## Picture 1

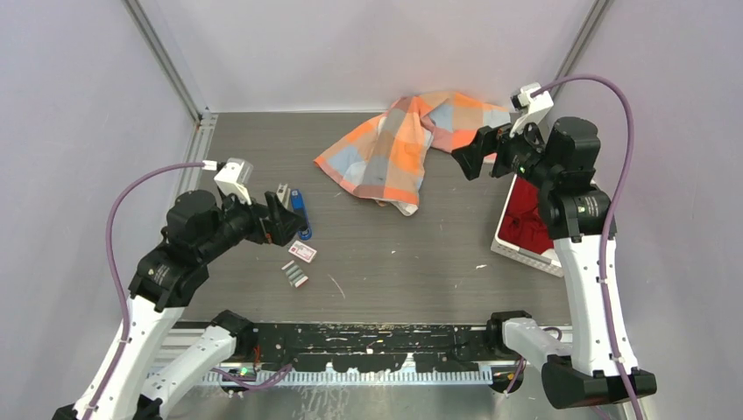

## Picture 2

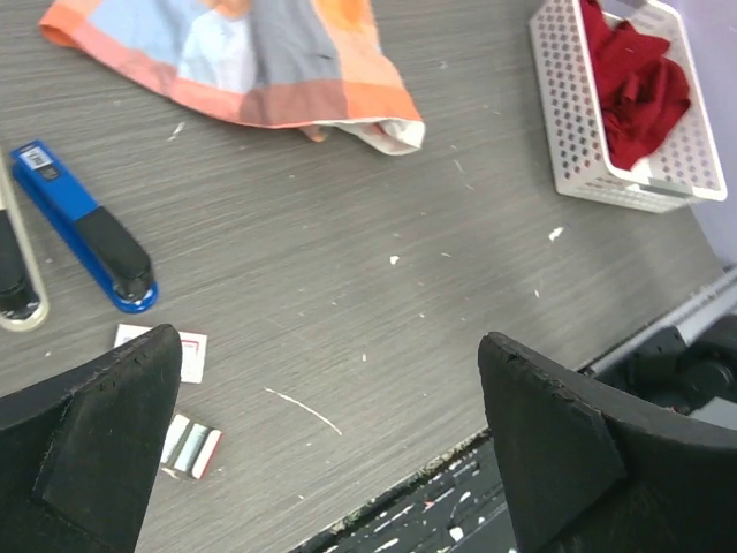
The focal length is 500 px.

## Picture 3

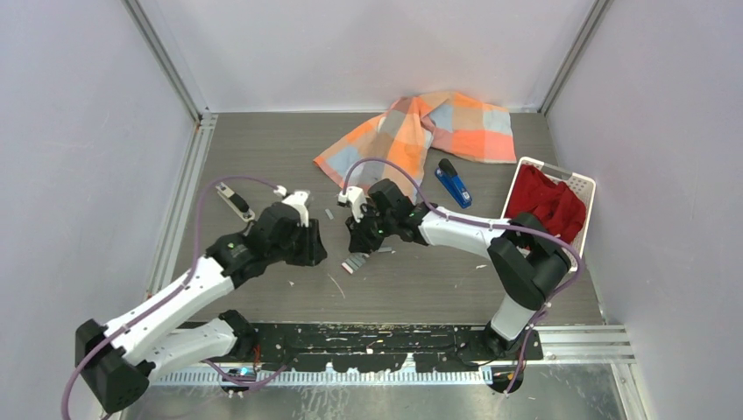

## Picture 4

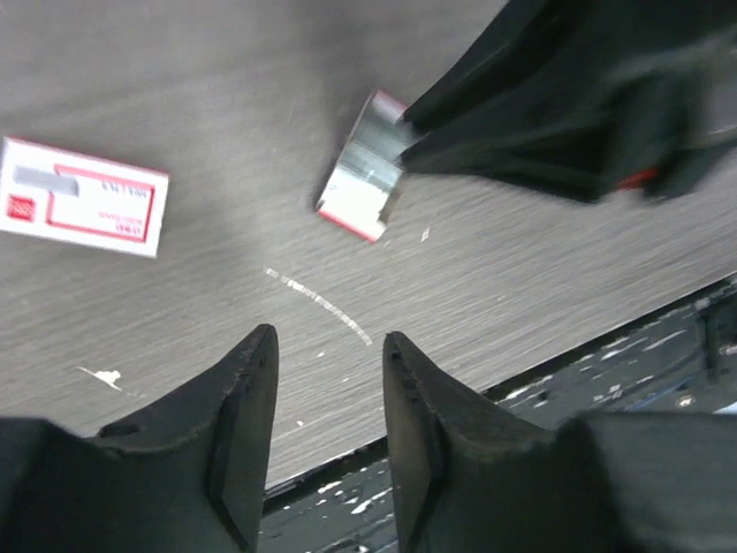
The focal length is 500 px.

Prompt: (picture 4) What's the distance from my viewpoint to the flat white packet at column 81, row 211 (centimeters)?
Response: ~21.5 cm

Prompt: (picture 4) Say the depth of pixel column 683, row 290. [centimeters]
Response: ~39.7 cm

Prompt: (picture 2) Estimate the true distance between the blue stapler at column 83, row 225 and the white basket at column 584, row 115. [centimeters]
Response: ~54.8 cm

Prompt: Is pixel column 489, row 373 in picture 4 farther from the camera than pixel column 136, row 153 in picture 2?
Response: no

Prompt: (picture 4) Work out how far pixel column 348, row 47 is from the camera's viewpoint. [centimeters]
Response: ~26.3 cm

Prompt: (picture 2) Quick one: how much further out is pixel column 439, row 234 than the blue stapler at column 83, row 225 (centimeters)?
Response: ~20.5 cm

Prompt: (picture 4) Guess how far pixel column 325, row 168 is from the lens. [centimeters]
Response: ~26.9 cm

